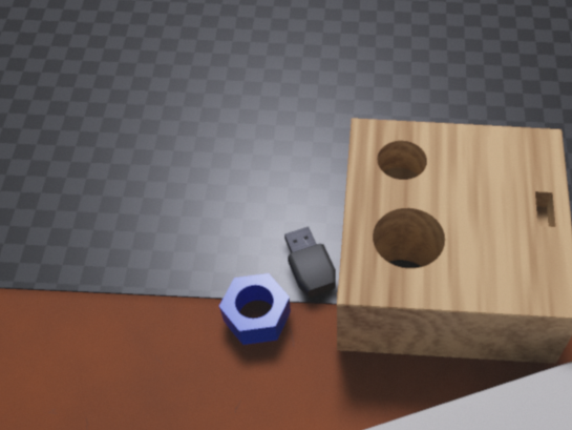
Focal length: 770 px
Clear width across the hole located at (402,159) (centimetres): 2.2 centimetres
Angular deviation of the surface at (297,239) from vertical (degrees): 90 degrees
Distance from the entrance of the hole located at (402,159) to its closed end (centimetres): 1.9 centimetres
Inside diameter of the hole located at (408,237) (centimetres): 2.9 centimetres
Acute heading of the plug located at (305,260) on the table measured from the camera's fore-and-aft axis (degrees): 15 degrees
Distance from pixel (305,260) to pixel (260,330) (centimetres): 4.0 centimetres
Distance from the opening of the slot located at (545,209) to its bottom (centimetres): 1.0 centimetres
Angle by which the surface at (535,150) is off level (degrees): 0 degrees
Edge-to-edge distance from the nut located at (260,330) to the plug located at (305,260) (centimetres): 0.9 centimetres
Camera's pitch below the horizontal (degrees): 55 degrees
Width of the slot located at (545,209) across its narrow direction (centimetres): 0.7 centimetres
